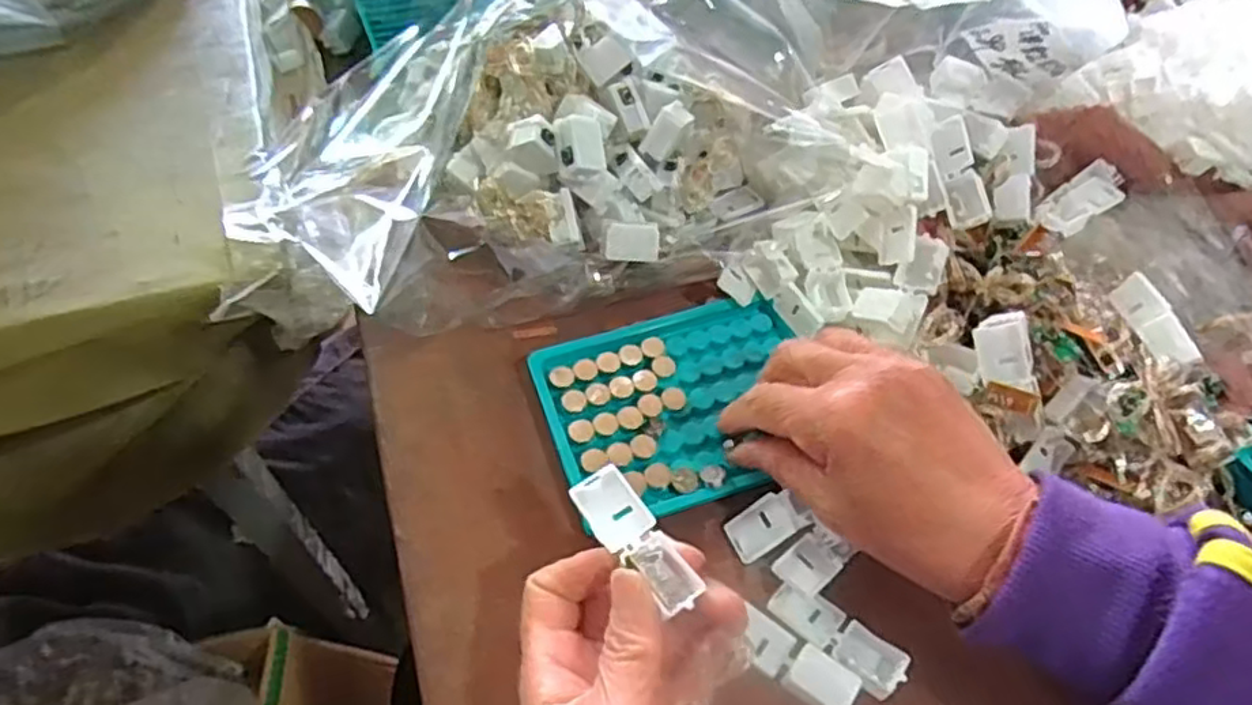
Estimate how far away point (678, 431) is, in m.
0.37
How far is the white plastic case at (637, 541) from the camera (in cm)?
28.2
